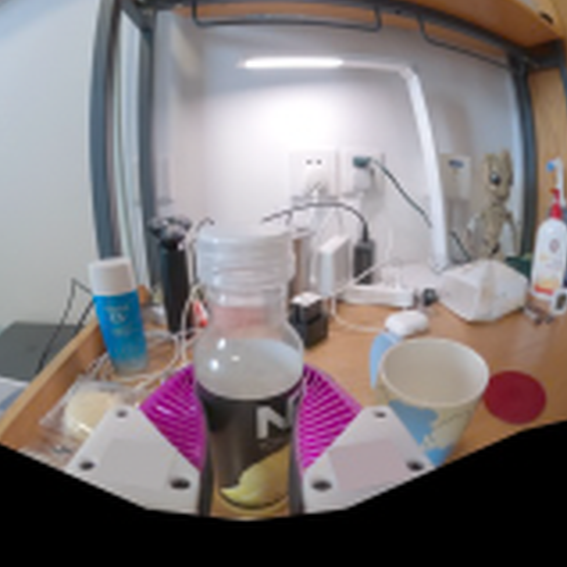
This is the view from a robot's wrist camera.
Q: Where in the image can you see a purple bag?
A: Not in frame
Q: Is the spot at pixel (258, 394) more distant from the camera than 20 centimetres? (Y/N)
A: N
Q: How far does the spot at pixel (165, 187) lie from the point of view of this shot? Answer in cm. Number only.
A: 62.2
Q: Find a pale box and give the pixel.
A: (483, 290)
